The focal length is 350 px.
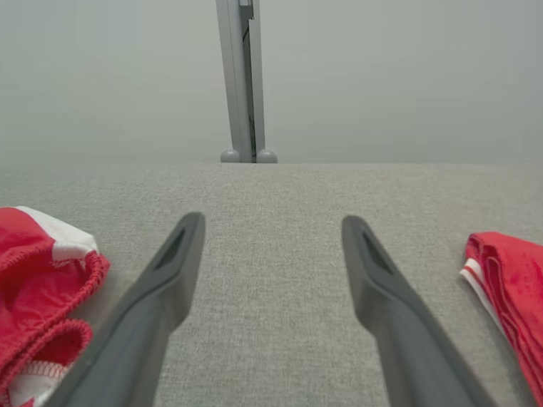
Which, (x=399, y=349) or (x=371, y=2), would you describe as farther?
(x=371, y=2)

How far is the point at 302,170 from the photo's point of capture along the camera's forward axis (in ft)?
1.16

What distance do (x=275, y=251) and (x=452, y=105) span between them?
493mm

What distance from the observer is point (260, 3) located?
52.9 centimetres

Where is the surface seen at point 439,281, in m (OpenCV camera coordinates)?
(0.104, 0.048, 0.211)

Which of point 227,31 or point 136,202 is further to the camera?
point 227,31

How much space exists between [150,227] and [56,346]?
0.357ft

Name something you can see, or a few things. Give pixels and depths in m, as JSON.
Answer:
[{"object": "grey post", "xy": [242, 60], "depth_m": 0.583}]

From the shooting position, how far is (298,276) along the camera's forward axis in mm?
218

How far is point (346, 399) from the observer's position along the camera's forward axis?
0.507 ft

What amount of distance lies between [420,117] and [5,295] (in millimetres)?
604

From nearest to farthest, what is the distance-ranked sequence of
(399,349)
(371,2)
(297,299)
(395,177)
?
(399,349), (297,299), (395,177), (371,2)

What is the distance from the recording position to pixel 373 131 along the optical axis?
616 mm

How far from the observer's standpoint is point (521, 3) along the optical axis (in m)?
0.49

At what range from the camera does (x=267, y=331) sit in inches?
7.28

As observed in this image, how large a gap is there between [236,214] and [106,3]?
0.48 meters

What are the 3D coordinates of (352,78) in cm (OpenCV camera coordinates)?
(13.4, -20.7, 57.2)

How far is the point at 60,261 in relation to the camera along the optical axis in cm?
20.9
